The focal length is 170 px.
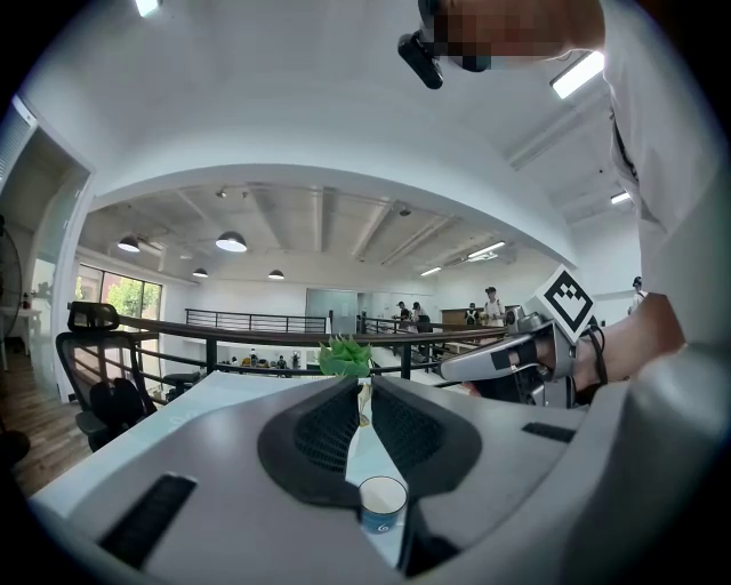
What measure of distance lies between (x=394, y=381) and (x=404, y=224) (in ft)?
15.32

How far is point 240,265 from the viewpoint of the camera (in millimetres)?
4951

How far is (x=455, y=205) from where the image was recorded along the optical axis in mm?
1398

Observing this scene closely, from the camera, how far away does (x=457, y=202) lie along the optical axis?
1.37 m

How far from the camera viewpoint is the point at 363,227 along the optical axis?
4731 mm

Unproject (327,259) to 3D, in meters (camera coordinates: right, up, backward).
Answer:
(-1.262, 1.060, -5.551)

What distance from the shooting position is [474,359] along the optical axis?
166 millimetres

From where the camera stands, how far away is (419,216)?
3.86 meters

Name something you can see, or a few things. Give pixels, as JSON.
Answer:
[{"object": "cup", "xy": [383, 503]}, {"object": "spoon", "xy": [363, 410]}]

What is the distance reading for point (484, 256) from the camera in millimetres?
4225

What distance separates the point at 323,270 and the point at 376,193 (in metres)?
4.41

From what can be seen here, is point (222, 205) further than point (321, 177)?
Yes

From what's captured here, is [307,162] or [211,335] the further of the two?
[307,162]

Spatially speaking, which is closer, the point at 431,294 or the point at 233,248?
the point at 233,248

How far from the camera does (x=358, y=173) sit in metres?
1.13

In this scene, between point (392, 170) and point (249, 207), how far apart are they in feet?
11.85

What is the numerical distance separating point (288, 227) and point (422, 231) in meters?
3.76

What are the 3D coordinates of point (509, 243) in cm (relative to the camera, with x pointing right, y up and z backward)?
(398.4, 132.8, -384.3)
